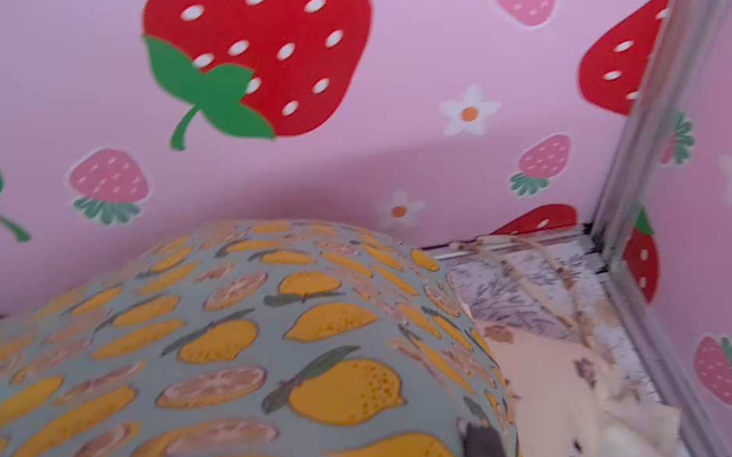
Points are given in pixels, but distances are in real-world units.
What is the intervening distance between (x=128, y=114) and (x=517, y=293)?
443 mm

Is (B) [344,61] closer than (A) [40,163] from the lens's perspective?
Yes

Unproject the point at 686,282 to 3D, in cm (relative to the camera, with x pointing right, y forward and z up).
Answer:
(37.1, 55.7, -6.0)

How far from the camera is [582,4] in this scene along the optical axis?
0.409 meters

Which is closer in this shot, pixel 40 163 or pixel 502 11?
pixel 502 11

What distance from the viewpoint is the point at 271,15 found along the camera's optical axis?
43.2cm

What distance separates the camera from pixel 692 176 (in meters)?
0.523

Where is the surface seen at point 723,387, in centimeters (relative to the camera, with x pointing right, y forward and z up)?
(37.9, 51.3, -15.8)

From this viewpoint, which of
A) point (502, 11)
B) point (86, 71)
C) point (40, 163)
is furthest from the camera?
point (40, 163)

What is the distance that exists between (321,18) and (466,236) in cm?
29.9

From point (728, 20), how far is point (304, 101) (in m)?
0.393

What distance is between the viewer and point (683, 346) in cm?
57.2

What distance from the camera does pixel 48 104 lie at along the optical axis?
50.0 centimetres

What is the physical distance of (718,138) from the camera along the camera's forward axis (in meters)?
0.475

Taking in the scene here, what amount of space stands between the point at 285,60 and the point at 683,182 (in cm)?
44.3

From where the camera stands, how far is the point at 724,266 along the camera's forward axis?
49.4cm

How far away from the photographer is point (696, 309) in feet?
1.780
